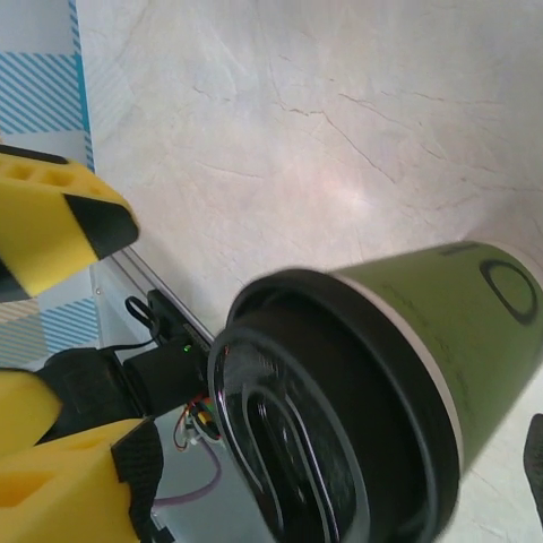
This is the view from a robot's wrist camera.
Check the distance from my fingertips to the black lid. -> 0.005 metres
